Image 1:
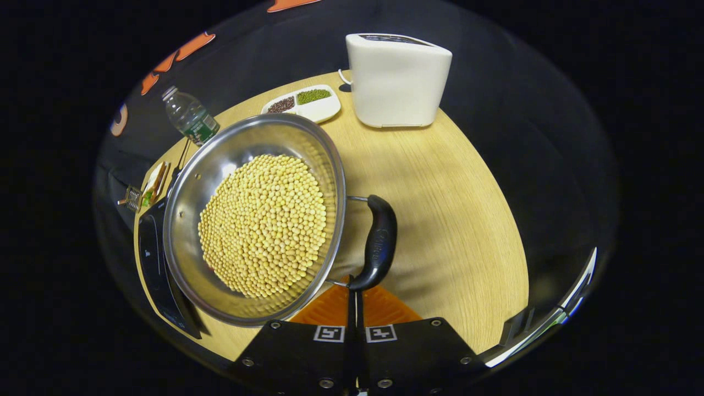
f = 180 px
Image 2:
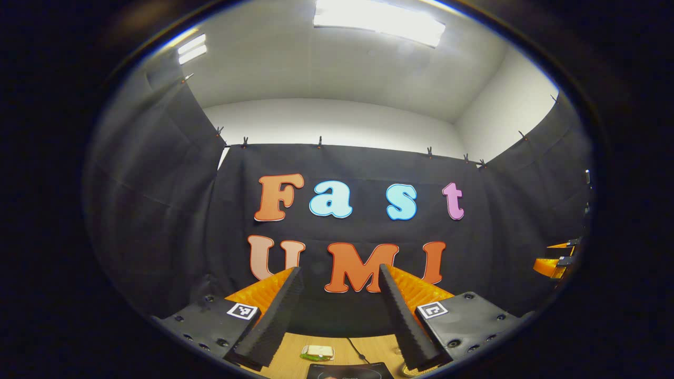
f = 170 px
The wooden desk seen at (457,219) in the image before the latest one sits 7 inches from the camera.
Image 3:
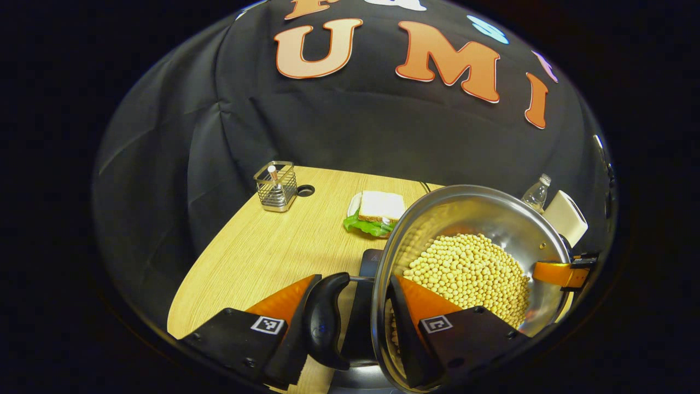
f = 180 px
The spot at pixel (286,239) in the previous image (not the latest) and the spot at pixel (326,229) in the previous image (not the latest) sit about 8 inches from each other.
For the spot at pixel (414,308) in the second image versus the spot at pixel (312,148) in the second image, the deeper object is the spot at pixel (312,148) in the second image.
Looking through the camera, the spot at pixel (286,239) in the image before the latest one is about 29 inches away.
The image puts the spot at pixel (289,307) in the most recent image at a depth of 3 inches.
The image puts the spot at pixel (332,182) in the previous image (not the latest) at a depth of 34 inches.
